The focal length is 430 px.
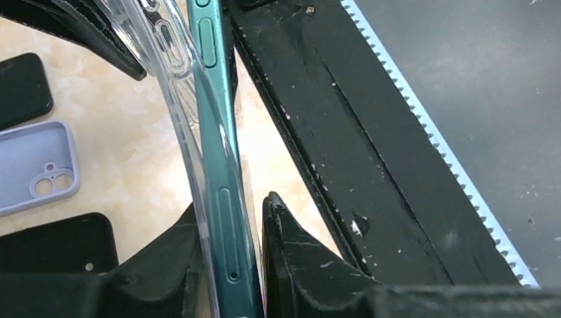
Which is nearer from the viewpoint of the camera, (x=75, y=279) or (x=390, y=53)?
(x=75, y=279)

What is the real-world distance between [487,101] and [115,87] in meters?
0.369

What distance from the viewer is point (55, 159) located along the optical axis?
1.234 ft

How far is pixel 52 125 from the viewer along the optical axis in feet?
1.255

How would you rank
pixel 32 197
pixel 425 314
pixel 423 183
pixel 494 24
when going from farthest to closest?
pixel 494 24, pixel 423 183, pixel 32 197, pixel 425 314

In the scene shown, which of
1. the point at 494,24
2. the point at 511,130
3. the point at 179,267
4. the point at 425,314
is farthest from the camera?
the point at 494,24

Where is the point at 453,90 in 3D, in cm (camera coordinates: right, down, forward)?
(17.1, -6.8, 44.4)

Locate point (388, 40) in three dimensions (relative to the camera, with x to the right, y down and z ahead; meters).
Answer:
(0.112, -0.125, 0.458)

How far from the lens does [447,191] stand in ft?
1.331

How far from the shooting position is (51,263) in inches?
13.59

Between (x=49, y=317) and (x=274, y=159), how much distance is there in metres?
0.374

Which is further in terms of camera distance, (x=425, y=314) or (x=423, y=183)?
(x=423, y=183)

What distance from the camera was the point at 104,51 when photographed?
0.548 ft

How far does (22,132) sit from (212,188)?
36.5 cm

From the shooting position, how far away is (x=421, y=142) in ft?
1.375

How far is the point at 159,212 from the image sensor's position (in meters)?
0.376

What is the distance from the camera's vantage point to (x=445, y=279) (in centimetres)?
38.0

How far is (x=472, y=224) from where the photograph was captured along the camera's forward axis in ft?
1.304

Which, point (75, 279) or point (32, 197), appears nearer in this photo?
point (75, 279)

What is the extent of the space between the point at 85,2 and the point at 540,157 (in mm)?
425

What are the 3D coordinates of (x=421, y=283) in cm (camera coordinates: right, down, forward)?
(11.8, 10.5, 37.9)

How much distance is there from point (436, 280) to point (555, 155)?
17.5 centimetres

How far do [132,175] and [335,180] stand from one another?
186 mm
